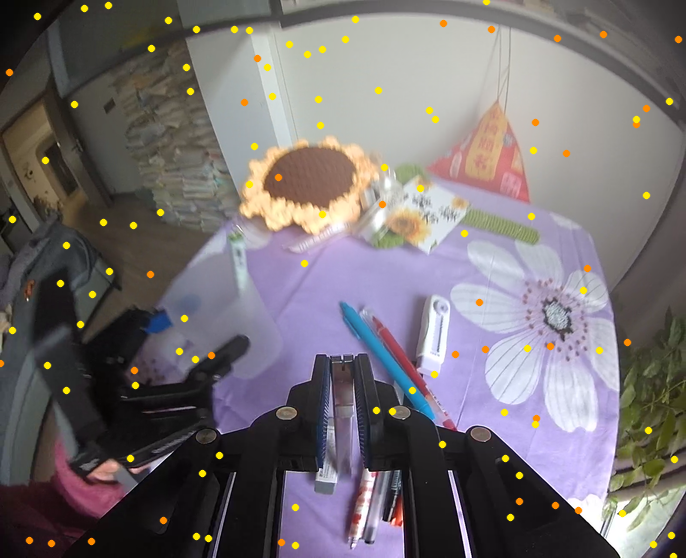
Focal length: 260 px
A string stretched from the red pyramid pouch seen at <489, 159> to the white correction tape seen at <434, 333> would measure 357 mm.
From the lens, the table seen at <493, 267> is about 277 mm away.
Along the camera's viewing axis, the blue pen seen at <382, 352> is 220 mm out.
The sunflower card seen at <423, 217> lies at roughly 300 mm from the camera.
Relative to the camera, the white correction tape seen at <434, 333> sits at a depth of 223 mm.
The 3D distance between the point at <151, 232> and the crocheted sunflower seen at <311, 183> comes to 1655 mm.
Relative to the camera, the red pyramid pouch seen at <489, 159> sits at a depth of 370 mm.
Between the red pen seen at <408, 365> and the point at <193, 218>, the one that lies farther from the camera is the point at <193, 218>.
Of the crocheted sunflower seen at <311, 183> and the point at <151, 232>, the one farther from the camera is the point at <151, 232>.
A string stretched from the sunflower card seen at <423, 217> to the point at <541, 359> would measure 212 mm.
